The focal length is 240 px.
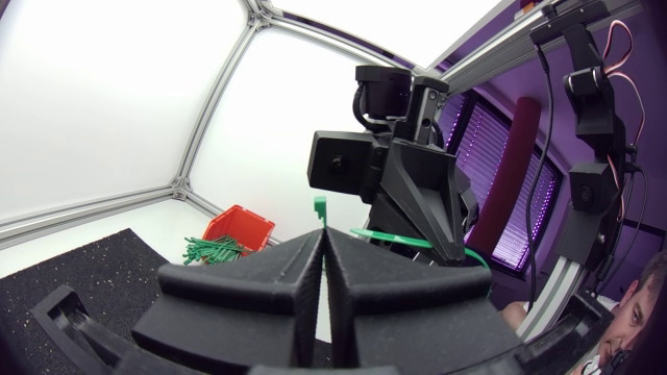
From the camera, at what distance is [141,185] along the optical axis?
1.963 ft

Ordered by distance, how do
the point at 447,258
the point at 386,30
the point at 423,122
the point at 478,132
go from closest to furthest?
the point at 447,258, the point at 423,122, the point at 386,30, the point at 478,132

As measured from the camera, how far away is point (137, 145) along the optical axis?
52.2 cm

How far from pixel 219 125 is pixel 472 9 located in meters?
0.853

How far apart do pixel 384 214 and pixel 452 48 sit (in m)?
0.591

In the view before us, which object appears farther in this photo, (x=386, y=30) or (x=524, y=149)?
(x=524, y=149)

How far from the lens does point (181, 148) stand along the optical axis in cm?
76.0

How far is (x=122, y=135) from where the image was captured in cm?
44.9

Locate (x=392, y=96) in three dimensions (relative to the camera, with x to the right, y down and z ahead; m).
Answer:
(0.070, -0.075, 0.225)

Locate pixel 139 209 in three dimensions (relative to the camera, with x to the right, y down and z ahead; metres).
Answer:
(-0.558, 0.120, 0.550)

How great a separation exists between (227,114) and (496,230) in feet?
7.768

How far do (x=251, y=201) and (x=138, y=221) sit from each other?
0.409m

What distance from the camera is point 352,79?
78.1cm

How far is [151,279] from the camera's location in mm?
348

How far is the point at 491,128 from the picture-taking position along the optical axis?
2363mm

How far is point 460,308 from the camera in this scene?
36mm

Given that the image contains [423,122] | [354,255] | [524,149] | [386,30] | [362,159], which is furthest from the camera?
[524,149]

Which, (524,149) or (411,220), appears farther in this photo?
(524,149)

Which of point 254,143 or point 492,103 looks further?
point 492,103

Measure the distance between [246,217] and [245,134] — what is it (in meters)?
0.294

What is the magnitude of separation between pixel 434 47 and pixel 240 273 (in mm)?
711

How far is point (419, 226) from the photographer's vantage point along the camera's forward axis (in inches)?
4.33

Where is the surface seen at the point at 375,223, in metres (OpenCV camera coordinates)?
(0.035, 0.036, 0.154)
